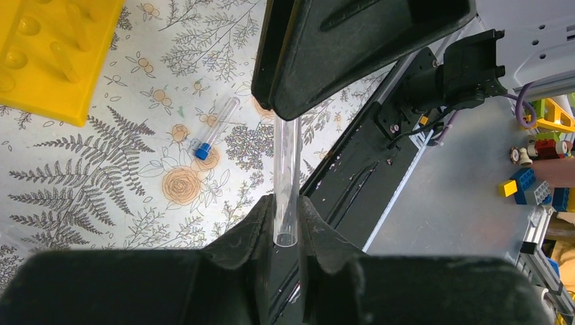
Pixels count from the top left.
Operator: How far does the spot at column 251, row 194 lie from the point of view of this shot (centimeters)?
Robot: 35.0cm
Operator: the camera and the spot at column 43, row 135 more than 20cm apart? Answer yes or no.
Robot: yes
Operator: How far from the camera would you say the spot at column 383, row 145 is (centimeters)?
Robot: 45.7cm
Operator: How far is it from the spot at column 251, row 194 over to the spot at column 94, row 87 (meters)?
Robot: 0.194m
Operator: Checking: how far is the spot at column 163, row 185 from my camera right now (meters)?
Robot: 0.303m
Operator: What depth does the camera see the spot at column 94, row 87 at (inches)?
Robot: 10.9in
